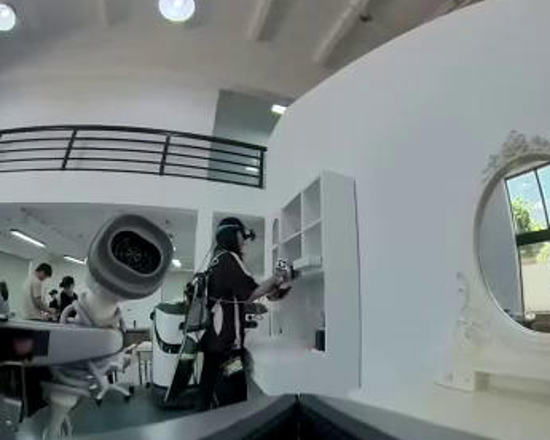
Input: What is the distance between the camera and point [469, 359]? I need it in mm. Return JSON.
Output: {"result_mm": 585}
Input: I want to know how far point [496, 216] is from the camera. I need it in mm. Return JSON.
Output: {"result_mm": 674}
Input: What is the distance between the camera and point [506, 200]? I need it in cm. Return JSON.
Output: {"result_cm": 64.6}
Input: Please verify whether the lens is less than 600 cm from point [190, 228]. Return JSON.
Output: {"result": true}
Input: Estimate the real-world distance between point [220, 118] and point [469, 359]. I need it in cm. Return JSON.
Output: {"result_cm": 517.7}
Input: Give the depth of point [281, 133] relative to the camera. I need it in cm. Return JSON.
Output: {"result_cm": 340.8}
